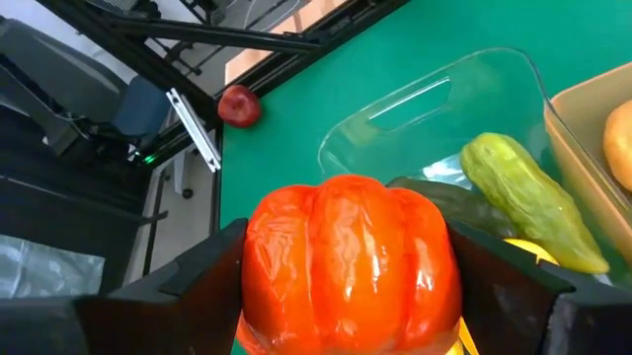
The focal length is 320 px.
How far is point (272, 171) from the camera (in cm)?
46.5
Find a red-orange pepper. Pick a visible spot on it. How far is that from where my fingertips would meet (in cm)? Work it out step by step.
Where the fingertips would meet: at (352, 232), depth: about 10.9 cm
Red-orange pepper: at (352, 266), depth: about 7.8 cm
Ahead = object depth - fingertip depth = 7.8 - 10.9 = -3.1 cm
Right of the fingertips: about -0.3 cm
Down from the fingertips: about 0.3 cm
Straight-line distance = sqrt(ahead^2 + right^2 + down^2) = sqrt((-3.1)^2 + (-0.3)^2 + 0.3^2) = 3.1 cm
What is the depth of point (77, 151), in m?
0.587
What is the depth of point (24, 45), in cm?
163.6
